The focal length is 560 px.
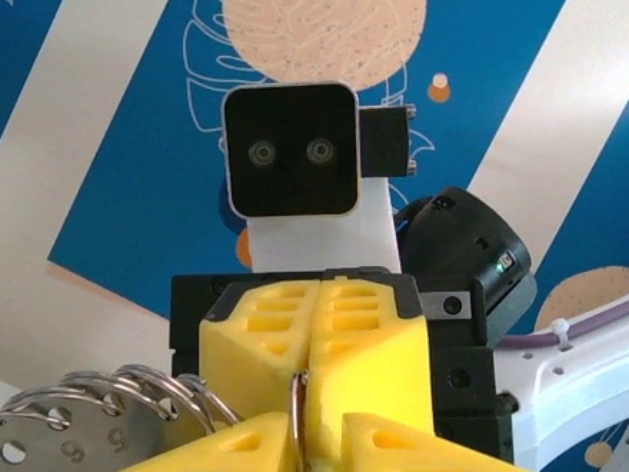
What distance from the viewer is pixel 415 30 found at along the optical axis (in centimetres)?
66.1

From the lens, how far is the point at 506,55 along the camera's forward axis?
66.6cm

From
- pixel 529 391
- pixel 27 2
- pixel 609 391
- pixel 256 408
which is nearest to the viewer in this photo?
pixel 256 408

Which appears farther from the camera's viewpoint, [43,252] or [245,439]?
[43,252]

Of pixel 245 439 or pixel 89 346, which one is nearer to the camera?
pixel 245 439

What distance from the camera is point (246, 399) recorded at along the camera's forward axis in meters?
0.108

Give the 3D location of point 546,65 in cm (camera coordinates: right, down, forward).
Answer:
(27.7, -20.4, 66.8)

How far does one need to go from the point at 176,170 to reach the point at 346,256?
1.711 ft

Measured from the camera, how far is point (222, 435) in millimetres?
81

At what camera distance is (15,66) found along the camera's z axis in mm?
657

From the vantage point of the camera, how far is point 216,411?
0.358 ft

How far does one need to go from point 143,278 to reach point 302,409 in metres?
0.626

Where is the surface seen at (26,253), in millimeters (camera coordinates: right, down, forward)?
(-353, 22, 681)

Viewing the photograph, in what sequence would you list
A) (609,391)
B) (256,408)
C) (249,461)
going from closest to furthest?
(249,461)
(256,408)
(609,391)

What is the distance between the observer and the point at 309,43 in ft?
2.168

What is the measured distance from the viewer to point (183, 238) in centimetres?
68.2

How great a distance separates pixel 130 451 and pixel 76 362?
0.650m

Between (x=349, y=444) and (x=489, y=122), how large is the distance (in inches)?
25.59

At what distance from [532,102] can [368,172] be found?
566mm

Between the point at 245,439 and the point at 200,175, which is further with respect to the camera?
the point at 200,175

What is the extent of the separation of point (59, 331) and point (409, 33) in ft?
1.832

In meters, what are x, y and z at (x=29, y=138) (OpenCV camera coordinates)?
(-0.343, -0.118, 0.666)

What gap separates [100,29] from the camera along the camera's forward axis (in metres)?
0.654
